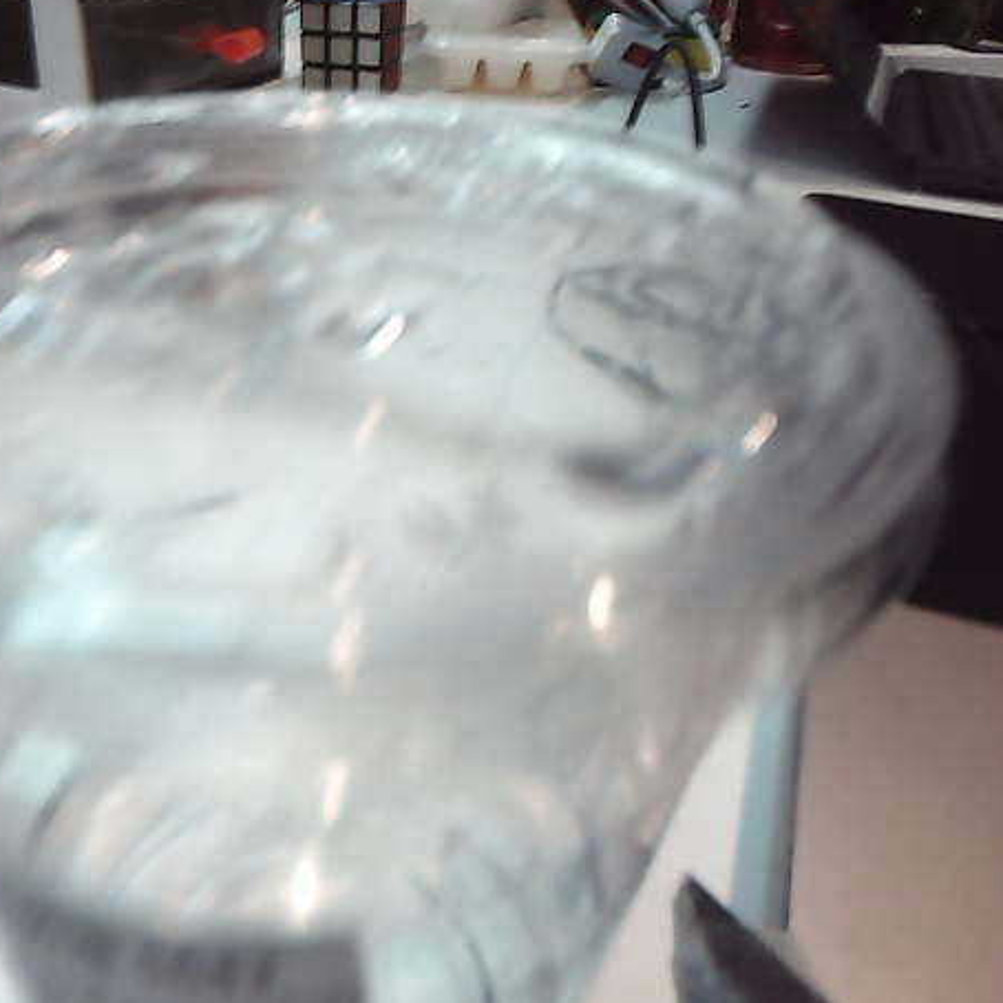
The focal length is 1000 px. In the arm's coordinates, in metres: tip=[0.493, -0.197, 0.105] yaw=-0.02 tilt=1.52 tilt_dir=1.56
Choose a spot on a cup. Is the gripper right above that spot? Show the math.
Cup: pixel (314, 564)
Where the gripper would land: below the image
Offset right in the image: about -0.011 m
Offset up in the image: about 0.148 m
Image right, in the arm's axes = (cos(yaw), sin(yaw)) = (cos(-0.02), sin(-0.02)) = (1.000, -0.020)
Image up, in the arm's axes = (-sin(yaw), cos(yaw)) = (0.020, 1.000)
Move = offset right * image right + offset up * image up = -0.011 * (1.000, -0.020) + 0.148 * (0.020, 1.000) = (-0.008, 0.148) m
New position = tip + move = (0.493, -0.197) + (-0.008, 0.148) = (0.485, -0.049) m
Distance to move = sqrt((-0.008)^2 + 0.148^2) = 0.148 m
Lined up (within 0.02 m)? 0.148 >= 0.02, so no
